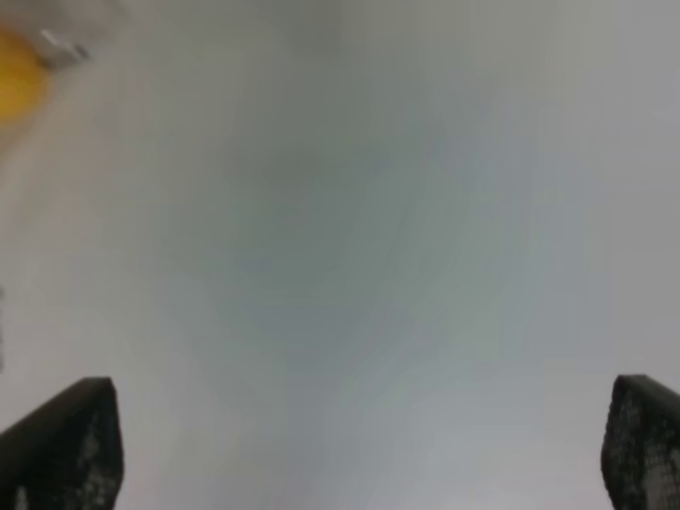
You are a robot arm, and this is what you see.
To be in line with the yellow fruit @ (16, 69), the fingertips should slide 13.4 centimeters left.
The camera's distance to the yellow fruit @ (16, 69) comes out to 26.2 centimeters.
